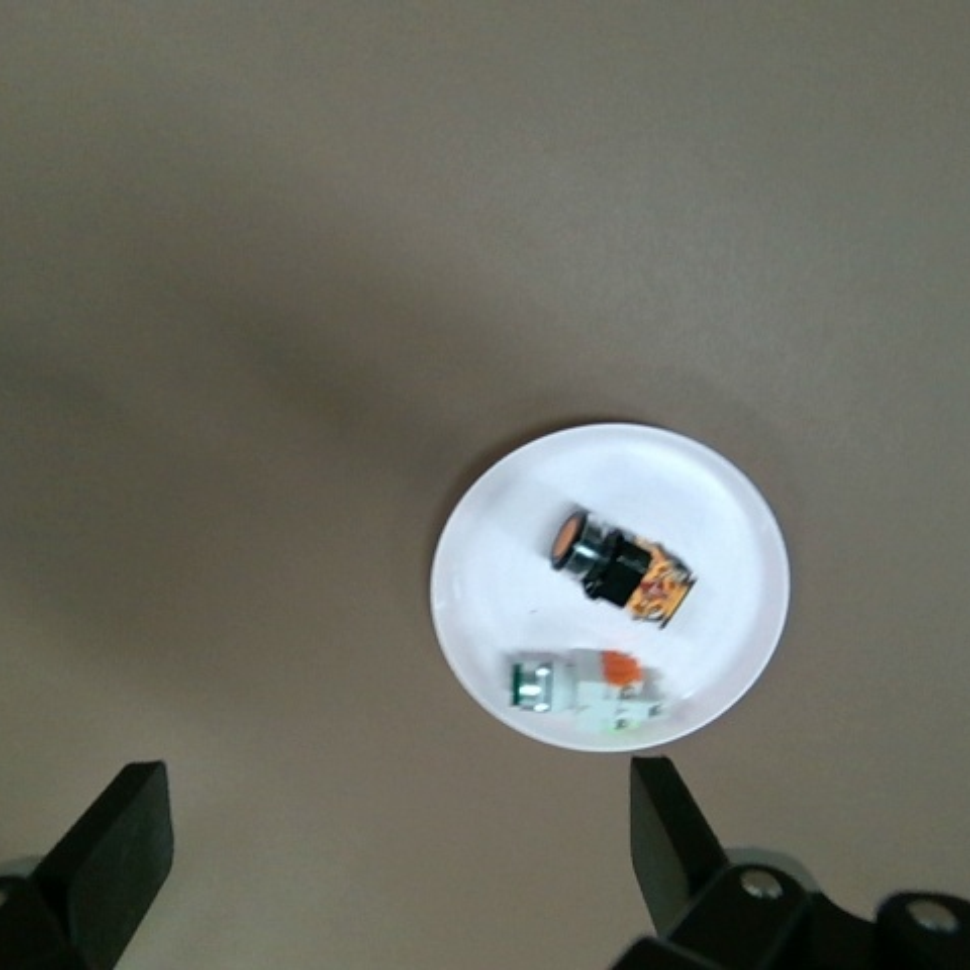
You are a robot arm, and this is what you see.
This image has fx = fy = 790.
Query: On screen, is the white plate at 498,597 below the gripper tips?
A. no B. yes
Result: A
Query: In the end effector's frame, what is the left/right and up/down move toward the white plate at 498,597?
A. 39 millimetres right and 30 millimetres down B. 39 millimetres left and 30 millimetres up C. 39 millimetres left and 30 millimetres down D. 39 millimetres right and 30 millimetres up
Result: A
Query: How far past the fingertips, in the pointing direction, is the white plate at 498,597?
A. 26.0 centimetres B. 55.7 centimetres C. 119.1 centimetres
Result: A
